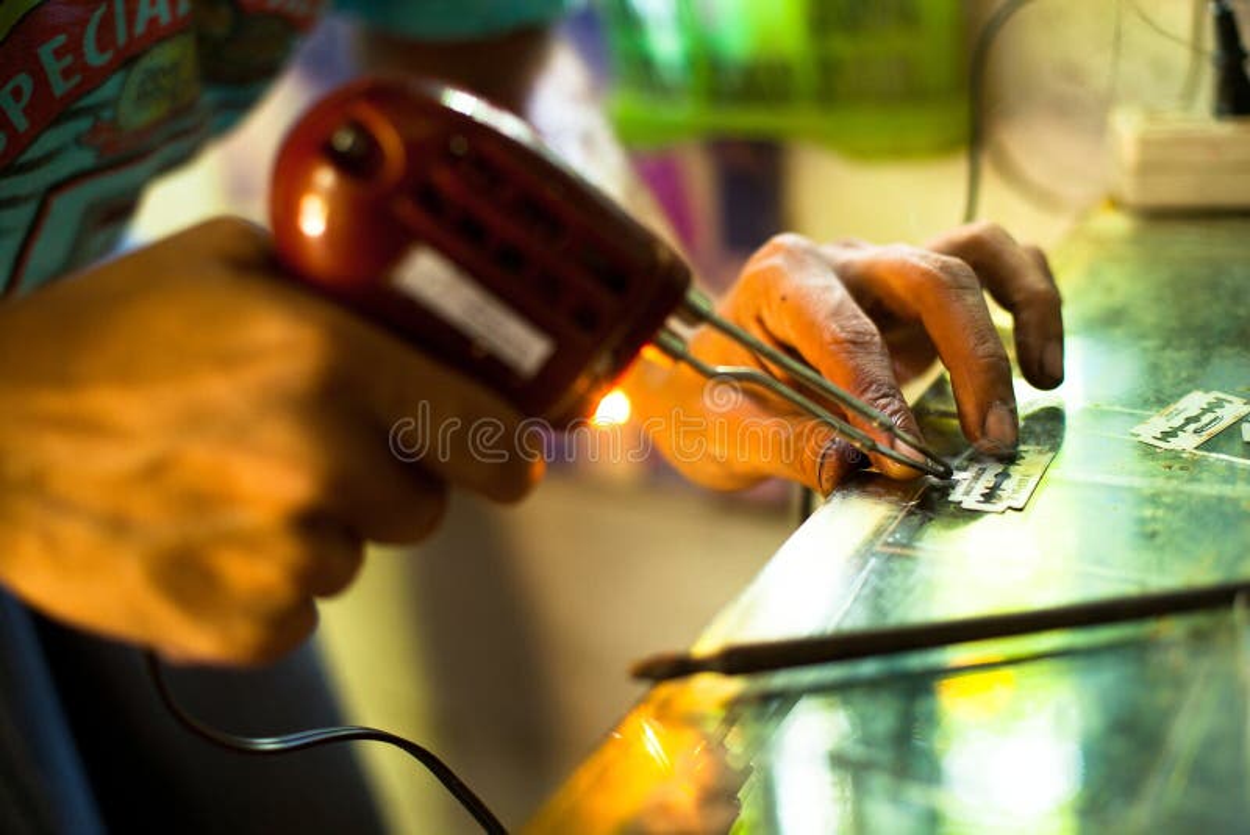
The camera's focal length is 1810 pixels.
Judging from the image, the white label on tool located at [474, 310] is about 4.4 cm long.
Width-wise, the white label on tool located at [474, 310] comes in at 1.2 cm.
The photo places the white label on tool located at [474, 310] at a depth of 45.5 cm.
